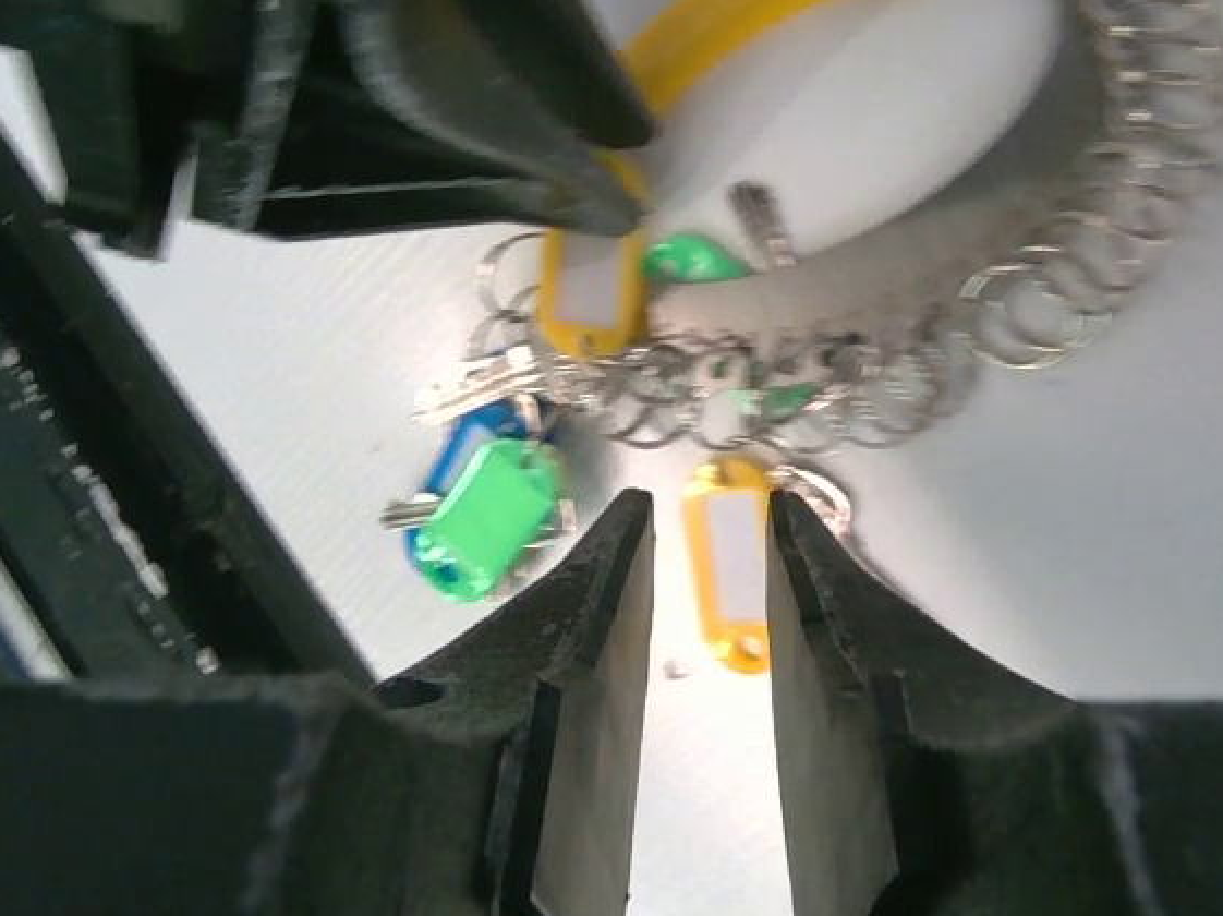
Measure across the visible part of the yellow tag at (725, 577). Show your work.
Real size ≈ 4.7 cm
Opposite edges: (725, 456), (725, 664)
Size in the image = 664 - 456 = 208 px
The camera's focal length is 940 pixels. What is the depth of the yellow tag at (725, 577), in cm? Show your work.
Depth = focal length × real size / size in the image = 940 × 4.7 / 208 = 21.2 cm
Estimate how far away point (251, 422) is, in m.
0.253
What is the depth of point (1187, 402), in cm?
18.2
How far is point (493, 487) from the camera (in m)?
0.214
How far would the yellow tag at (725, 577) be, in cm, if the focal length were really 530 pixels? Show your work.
Depth = focal length × real size / size in the image = 530 × 4.7 / 208 = 12.0 cm
